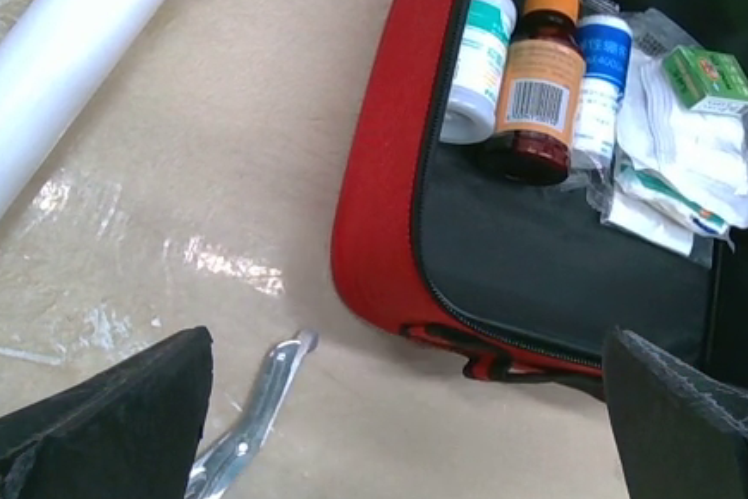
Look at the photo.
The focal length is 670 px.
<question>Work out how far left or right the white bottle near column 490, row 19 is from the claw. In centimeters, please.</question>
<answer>3.1 cm right</answer>
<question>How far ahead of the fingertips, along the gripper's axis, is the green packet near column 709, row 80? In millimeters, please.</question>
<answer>approximately 223 mm</answer>
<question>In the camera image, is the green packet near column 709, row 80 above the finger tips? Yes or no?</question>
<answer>yes</answer>
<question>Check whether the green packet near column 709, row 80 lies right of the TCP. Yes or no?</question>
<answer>yes</answer>
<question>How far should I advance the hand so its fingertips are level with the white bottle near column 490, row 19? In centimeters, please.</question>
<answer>approximately 19.2 cm</answer>
